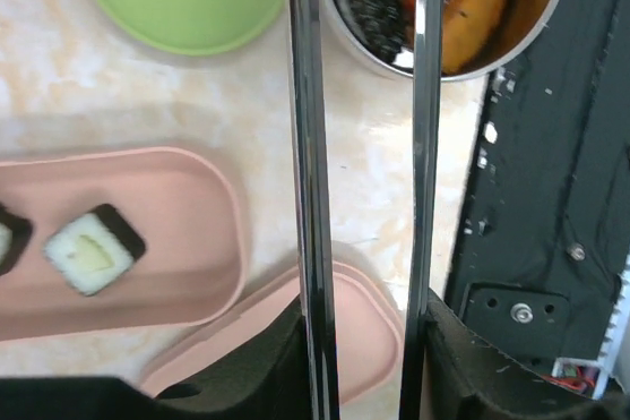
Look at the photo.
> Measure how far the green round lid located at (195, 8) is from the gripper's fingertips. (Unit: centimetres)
20.5 cm
